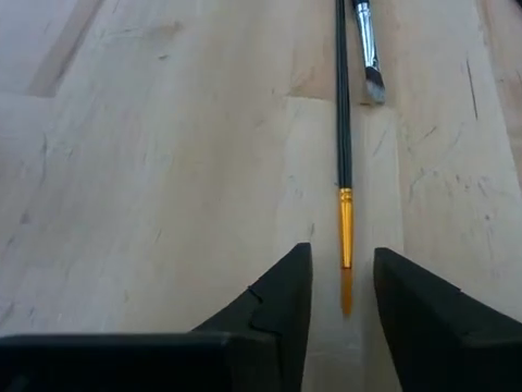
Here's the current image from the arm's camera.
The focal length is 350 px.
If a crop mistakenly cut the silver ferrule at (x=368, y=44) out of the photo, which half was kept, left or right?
Left
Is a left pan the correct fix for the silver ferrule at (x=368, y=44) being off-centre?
No
